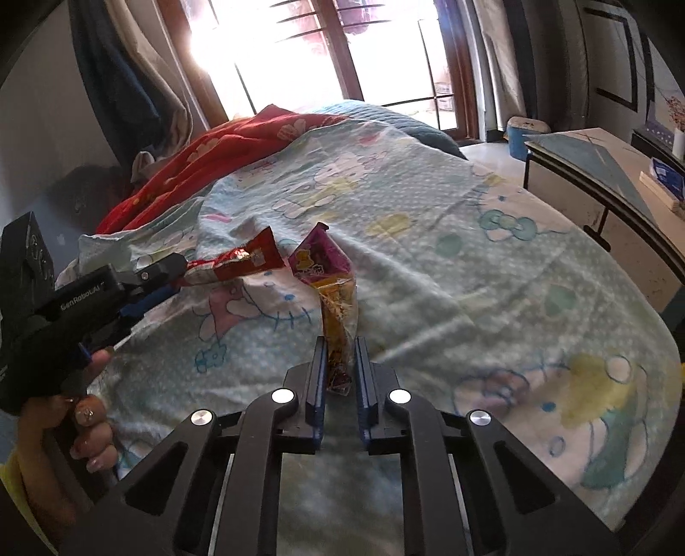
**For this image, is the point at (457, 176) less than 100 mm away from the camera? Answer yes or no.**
No

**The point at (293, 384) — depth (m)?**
Approximately 0.09 m

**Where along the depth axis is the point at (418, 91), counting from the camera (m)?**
Approximately 1.39 m

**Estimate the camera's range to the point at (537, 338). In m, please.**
Approximately 0.10 m

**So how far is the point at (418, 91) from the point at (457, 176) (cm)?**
Approximately 173 cm

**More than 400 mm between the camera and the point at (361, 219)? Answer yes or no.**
No

